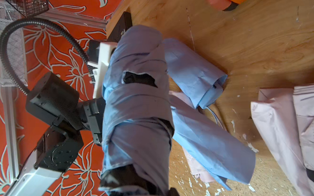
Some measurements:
Prompt: How much farther from the camera is the point at (57, 64) than the point at (228, 17)?
Response: The depth of the point at (57, 64) exceeds that of the point at (228, 17) by 41.6 centimeters.

Prompt: How far would I have to move to get from the point at (68, 112) to the point at (81, 194) in a straight line?
Response: The actual distance between the point at (68, 112) and the point at (81, 194) is close to 65.9 centimeters.

Prompt: How far does the point at (228, 17) sit from the point at (255, 19)?
Response: Taking depth into account, the point at (255, 19) and the point at (228, 17) are 4.9 centimeters apart.

Prompt: dist the point at (304, 54) to the point at (57, 64)?
Response: The estimated distance from the point at (57, 64) to the point at (304, 54) is 83.0 centimeters.

Prompt: Which lies at the greater depth: the point at (304, 54) or the point at (255, 19)?
Response: Given the point at (304, 54) and the point at (255, 19), the farther one from the lens is the point at (255, 19).

